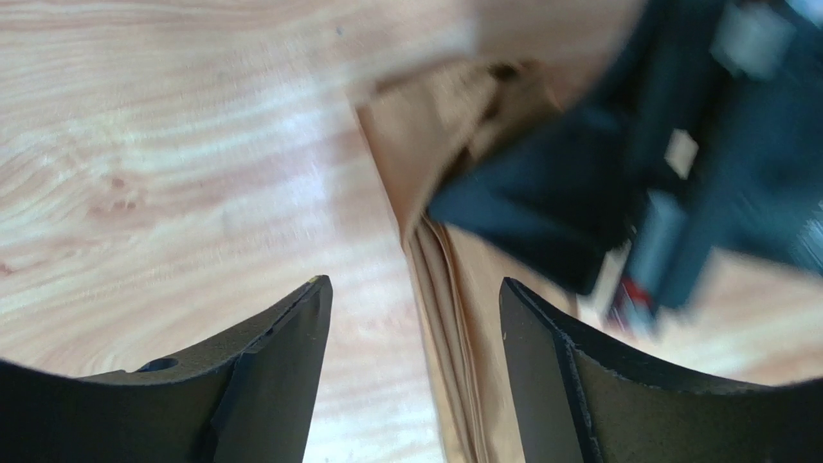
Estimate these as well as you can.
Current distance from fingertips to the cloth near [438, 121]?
7.3 centimeters
